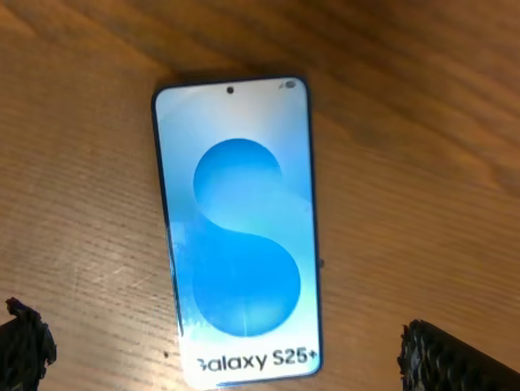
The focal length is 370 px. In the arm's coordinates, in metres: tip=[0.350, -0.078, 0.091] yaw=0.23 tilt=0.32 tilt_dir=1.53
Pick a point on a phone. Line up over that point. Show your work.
Phone: at (231, 125)
Going straight down, the gripper lands at: (209, 248)
Gap right in the image ≈ 0.010 m
Gap up in the image ≈ 0.059 m
Image right, in the arm's axes = (cos(yaw), sin(yaw)) = (cos(0.23), sin(0.23)) = (0.974, 0.228)
Image up, in the arm's axes = (-sin(yaw), cos(yaw)) = (-0.228, 0.974)
Move = gap right × image right + gap up × image up = 0.010 × (0.974, 0.228) + 0.059 × (-0.228, 0.974) = (-0.004, 0.060) m
Goal = tip + move = (0.350, -0.078) + (-0.004, 0.060) = (0.346, -0.018) m
Length of the move = √((-0.004)² + 0.060²) = 0.060 m
Lined up already (within 0.02 m)? 0.060 ≥ 0.02, so no
